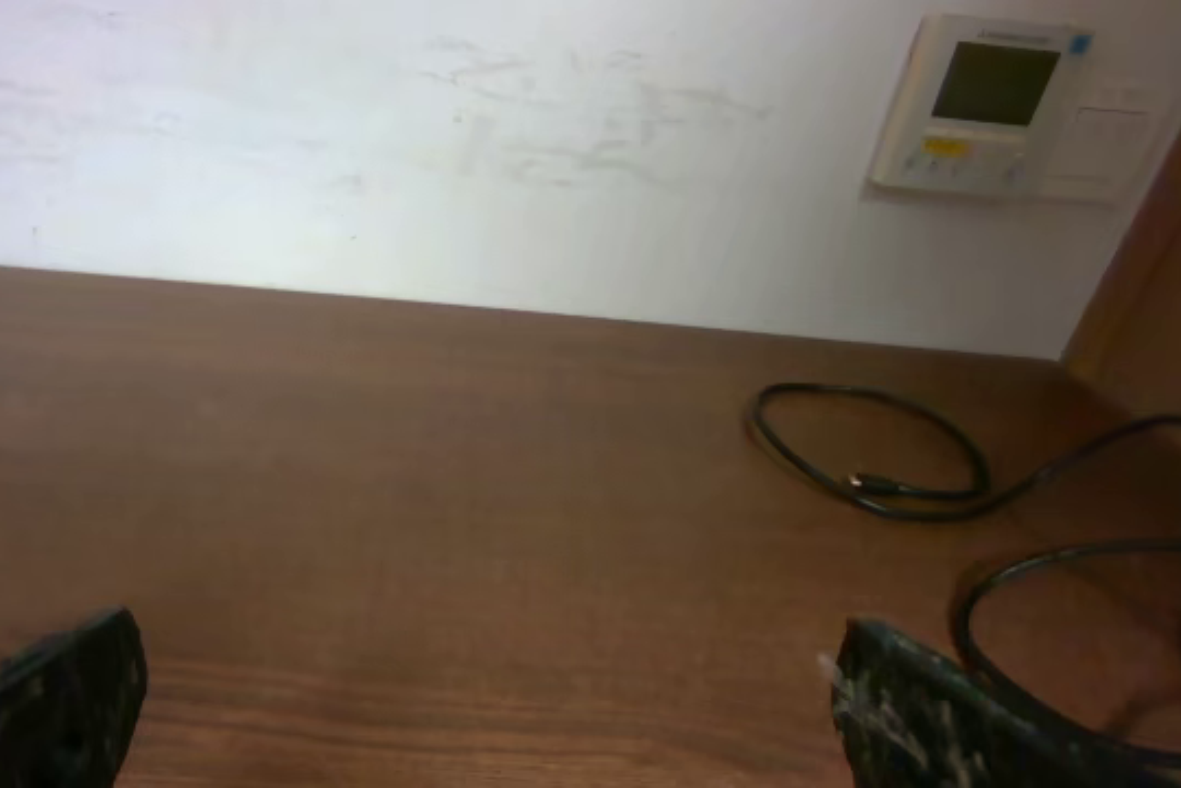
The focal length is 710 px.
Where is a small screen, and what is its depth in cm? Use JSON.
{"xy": [994, 99], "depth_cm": 54.4}
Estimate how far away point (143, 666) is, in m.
0.096
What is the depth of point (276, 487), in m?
0.386
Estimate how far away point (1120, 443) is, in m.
0.533
